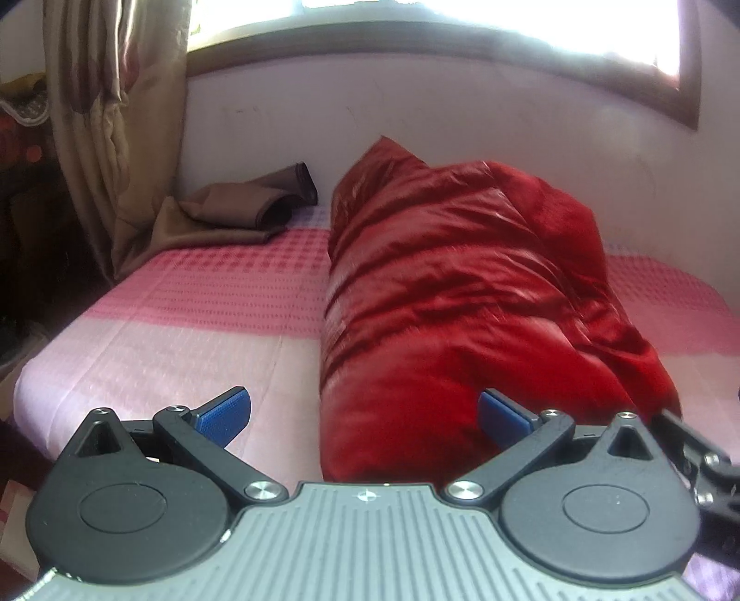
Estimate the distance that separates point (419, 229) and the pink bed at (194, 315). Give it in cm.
30.1 cm
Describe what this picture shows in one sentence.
A robot gripper with two fingers faces a bed with a shiny red padded item lying on it, next to a folded brown cloth and a curtain, with a window above.
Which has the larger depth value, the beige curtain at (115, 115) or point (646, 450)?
the beige curtain at (115, 115)
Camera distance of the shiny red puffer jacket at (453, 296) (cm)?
20.8 cm
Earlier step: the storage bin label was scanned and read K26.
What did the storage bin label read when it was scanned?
K26
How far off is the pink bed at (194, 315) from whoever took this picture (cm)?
40.0 cm
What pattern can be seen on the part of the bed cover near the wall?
It has a pink checked pattern.
